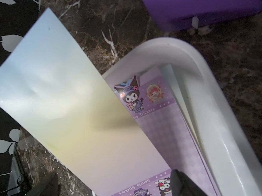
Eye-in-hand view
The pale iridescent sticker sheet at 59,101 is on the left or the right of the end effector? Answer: left
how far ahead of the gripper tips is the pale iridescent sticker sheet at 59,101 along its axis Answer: 1.7 inches
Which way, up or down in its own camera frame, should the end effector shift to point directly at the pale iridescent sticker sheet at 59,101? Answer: up
